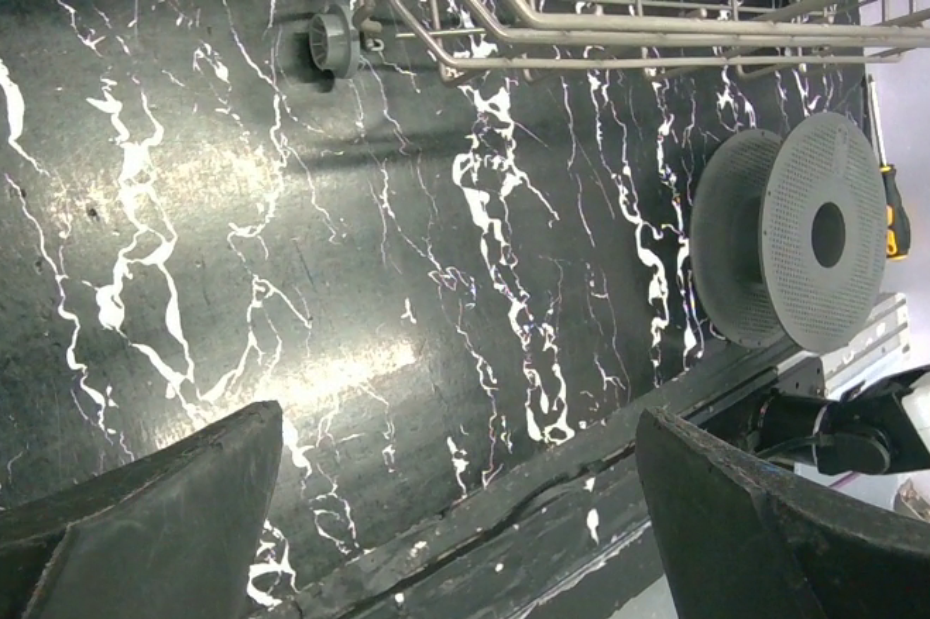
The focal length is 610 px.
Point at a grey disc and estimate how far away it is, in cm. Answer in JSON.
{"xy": [823, 226], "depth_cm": 51.0}
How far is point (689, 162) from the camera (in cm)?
50.4
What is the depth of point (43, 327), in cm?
27.6
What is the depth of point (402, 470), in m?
0.382
